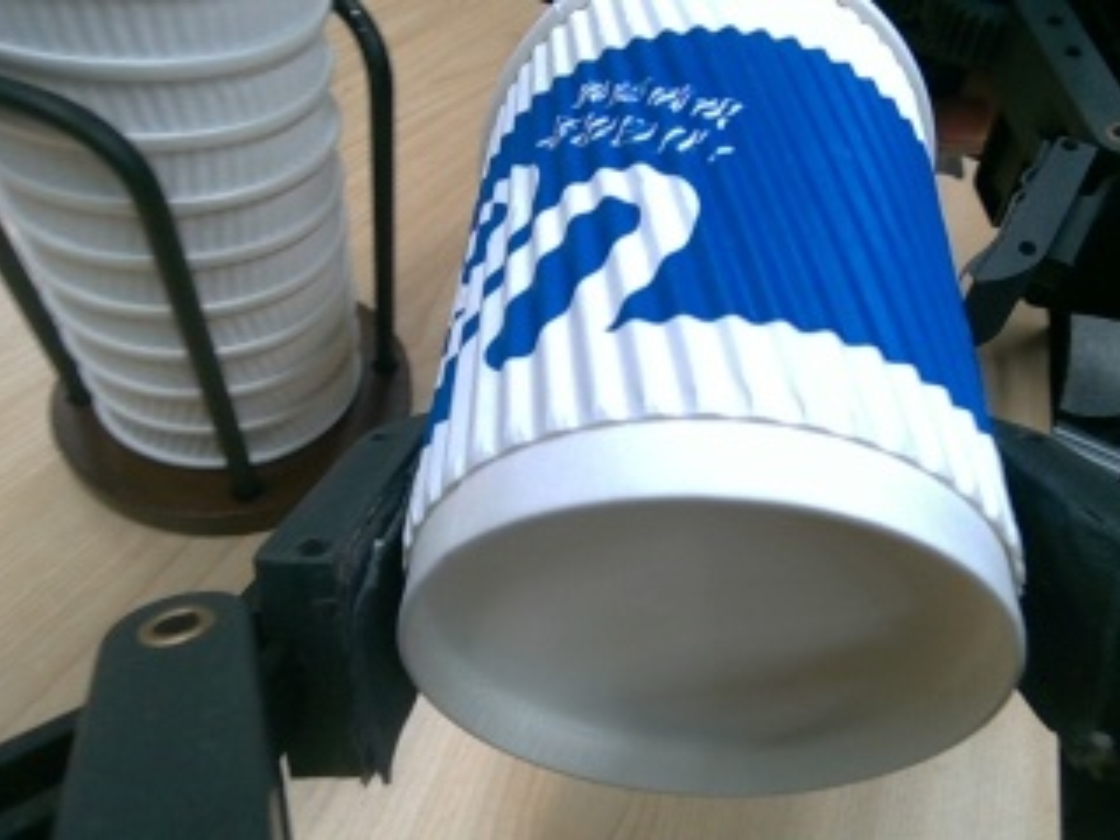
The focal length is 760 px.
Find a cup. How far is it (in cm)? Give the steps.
Location: (712, 621)
Edges: (435, 397), (981, 397)
Apparent span = 981 - 435 = 546 px
True span ≈ 5.1 cm
Depth = focal length × true span / apparent span = 760 × 5.1 / 546 = 7.1 cm
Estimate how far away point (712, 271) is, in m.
0.066
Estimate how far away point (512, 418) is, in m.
0.063
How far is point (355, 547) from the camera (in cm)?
7.0
